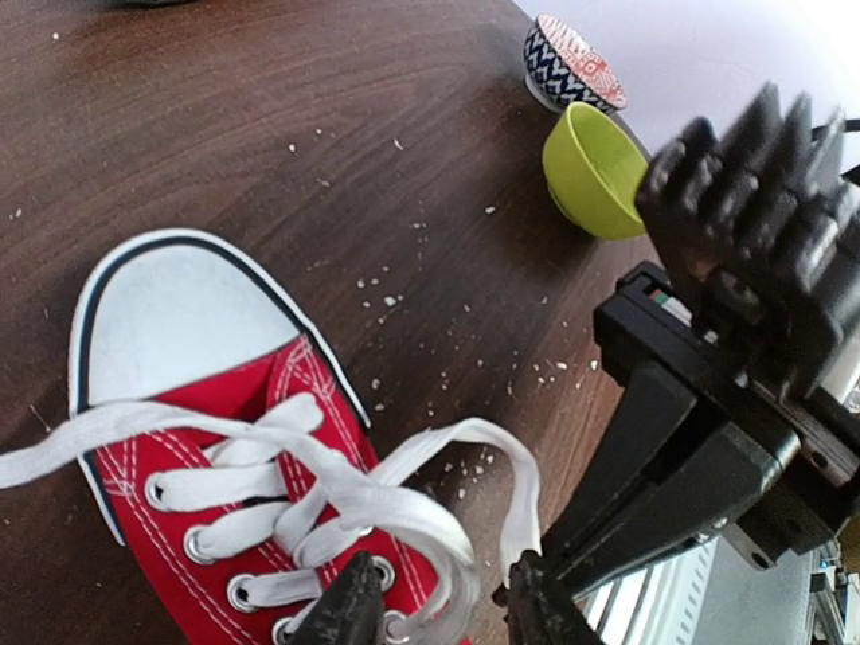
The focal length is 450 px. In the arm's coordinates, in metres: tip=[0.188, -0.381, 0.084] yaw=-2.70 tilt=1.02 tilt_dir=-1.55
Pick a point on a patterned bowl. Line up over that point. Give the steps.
Patterned bowl: at (569, 73)
Going straight down, the gripper lands at: (446, 570)
Gap right in the picture ≈ 0.125 m
Gap up in the picture ≈ 0.337 m
Picture right, in the arm's axes = (cos(yaw), sin(yaw)) = (cos(-2.70), sin(-2.70)) = (-0.904, -0.427)
Picture up, in the arm's axes = (-sin(yaw), cos(yaw)) = (0.427, -0.904)
Move = gap right · picture right + gap up · picture up = 0.125 · (-0.904, -0.427) + 0.337 · (0.427, -0.904) = (0.031, -0.358) m
Target = tip + move = (0.188, -0.381) + (0.031, -0.358) = (0.219, -0.739) m
Distance to move = √(0.031² + (-0.358)²) = 0.359 m
Lined up to begin with (within 0.02 m)? 0.359 ≥ 0.02, so no
